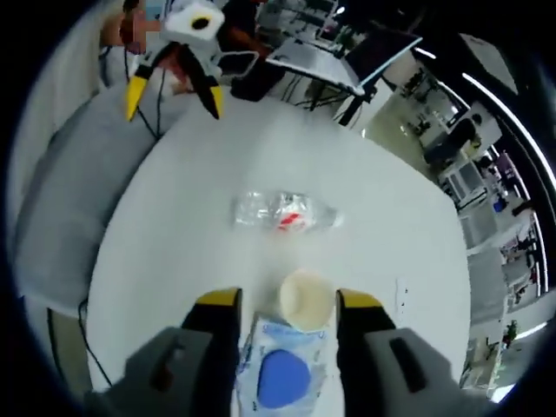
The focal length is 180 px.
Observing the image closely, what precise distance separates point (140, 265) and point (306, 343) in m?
0.270

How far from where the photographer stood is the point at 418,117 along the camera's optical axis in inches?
127.46

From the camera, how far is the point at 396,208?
1.410 ft

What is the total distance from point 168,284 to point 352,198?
15.20 inches

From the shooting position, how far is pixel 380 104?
58.29 inches

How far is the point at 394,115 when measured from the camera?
3.227m

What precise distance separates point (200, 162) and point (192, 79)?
16.0cm

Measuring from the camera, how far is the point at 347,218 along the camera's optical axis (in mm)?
357

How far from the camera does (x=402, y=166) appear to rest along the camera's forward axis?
0.556 metres

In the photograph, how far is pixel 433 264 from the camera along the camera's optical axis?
0.393 meters

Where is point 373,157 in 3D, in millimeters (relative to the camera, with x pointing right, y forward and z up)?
(272, 503, 165)

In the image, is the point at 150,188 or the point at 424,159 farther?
the point at 424,159

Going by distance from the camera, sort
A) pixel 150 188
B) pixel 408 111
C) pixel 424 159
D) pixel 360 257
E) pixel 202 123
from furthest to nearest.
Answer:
1. pixel 408 111
2. pixel 424 159
3. pixel 202 123
4. pixel 360 257
5. pixel 150 188

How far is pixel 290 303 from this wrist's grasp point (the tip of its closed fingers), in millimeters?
147

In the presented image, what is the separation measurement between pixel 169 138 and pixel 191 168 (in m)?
0.108

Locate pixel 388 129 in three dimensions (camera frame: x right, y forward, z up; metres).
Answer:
(1.764, 2.558, 1.396)

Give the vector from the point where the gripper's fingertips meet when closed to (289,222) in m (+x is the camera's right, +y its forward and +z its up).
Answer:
(-0.006, 0.135, 0.038)

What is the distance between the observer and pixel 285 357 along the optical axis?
195 millimetres

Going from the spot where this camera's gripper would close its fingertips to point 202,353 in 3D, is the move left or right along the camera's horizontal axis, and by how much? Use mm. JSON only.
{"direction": "left", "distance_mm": 41}

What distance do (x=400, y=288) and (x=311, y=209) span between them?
0.281 meters

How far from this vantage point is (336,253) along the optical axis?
0.312 metres

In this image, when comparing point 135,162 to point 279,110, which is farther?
point 279,110

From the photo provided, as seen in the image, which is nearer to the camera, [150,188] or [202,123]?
[150,188]

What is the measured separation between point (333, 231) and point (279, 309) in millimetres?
171

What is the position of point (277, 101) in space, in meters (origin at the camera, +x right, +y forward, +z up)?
(-0.026, 0.479, 0.332)

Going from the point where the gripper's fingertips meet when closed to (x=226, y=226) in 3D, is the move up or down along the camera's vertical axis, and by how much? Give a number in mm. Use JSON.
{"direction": "up", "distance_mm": 31}

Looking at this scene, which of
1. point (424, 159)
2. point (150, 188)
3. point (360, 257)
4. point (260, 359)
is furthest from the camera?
point (424, 159)
